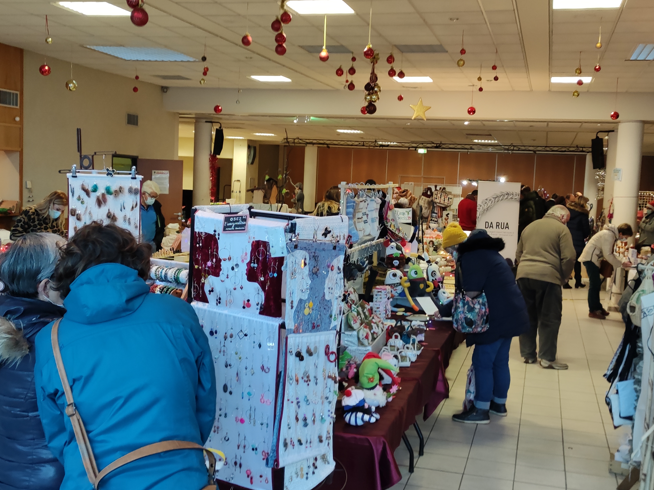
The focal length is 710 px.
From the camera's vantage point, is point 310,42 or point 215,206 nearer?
point 215,206

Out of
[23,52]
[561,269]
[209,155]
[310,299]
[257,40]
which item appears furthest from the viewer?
[209,155]

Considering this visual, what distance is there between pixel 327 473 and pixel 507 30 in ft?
19.6

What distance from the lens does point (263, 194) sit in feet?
64.3

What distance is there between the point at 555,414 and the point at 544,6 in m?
3.65

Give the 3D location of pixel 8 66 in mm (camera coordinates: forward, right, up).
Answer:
(9959, -4464, 2504)

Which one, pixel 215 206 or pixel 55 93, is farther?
pixel 55 93

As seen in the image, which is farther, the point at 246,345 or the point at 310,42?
the point at 310,42

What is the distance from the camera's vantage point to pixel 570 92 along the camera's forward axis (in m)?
12.0

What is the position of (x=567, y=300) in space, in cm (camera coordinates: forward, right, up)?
(1063, 360, -82)

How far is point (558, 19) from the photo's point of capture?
6933 millimetres

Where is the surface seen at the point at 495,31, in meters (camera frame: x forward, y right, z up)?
(7.59, 1.80, 2.28)

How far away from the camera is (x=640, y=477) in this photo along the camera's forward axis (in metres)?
3.35

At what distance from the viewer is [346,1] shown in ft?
21.7

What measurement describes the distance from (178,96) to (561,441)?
1117 cm

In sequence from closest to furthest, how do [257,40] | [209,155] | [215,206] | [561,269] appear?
[215,206] → [561,269] → [257,40] → [209,155]

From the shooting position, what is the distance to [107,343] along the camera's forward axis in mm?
1795

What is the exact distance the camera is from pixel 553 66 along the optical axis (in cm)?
957

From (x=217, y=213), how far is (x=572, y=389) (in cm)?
403

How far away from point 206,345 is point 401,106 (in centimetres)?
1168

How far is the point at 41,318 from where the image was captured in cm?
210

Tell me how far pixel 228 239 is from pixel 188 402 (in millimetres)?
895

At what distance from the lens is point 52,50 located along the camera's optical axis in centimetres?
1009
